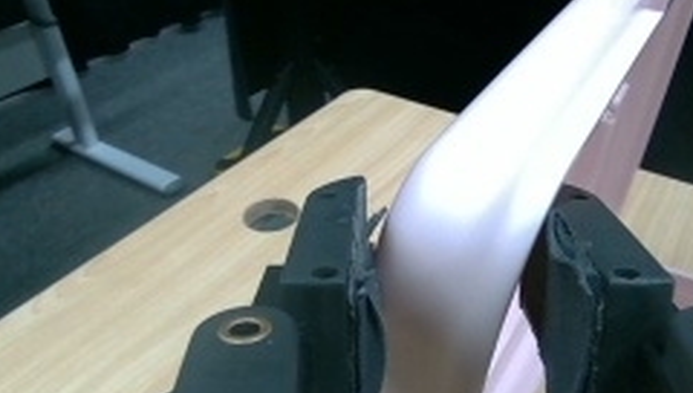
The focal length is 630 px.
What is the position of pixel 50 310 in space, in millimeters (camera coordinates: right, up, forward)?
(-220, -86, 483)

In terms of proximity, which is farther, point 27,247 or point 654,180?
point 27,247

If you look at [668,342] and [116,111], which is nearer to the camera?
[668,342]

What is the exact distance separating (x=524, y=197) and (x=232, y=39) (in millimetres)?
1550

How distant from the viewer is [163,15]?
2343 millimetres

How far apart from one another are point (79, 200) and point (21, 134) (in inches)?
17.10

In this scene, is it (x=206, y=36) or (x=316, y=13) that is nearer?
(x=316, y=13)

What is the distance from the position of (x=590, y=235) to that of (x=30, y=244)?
166.9 centimetres

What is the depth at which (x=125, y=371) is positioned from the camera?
43.1 centimetres

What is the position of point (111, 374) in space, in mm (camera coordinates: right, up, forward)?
(-158, -121, 430)

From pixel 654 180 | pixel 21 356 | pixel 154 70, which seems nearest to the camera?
pixel 21 356

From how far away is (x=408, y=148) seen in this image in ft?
2.095

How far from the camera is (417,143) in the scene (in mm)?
648

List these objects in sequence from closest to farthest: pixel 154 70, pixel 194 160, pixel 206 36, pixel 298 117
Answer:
pixel 298 117 → pixel 194 160 → pixel 154 70 → pixel 206 36

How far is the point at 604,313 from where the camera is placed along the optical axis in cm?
7.3

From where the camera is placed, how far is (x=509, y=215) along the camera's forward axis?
0.091 metres

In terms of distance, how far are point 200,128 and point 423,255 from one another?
75.90 inches

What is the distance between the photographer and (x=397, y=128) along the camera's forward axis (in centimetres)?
67.4

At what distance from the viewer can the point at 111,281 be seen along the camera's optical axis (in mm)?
505

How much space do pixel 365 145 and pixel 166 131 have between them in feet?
4.678

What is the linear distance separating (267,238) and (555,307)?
1.520 feet

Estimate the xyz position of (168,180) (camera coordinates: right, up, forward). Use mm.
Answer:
(-454, 38, 1675)

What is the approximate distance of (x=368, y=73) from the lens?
57.71 inches
